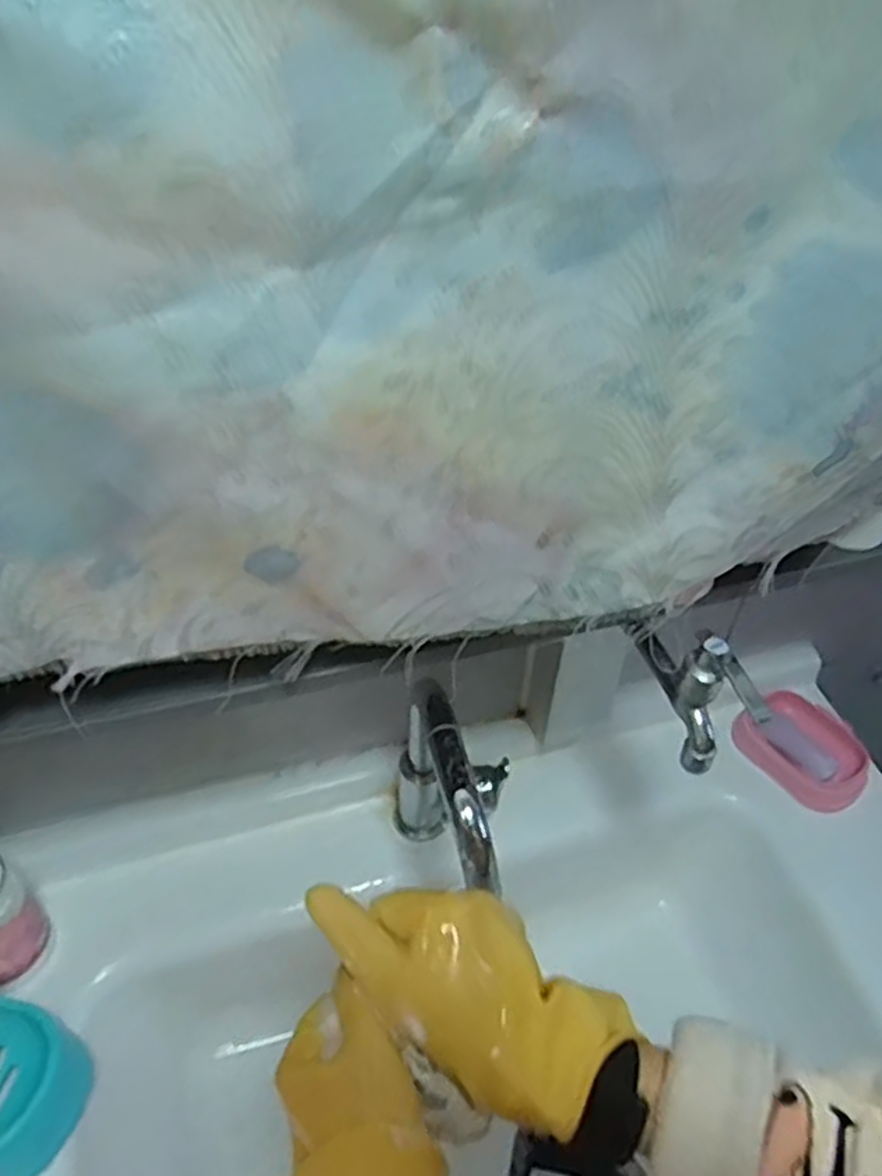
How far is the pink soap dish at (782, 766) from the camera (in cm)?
85.5
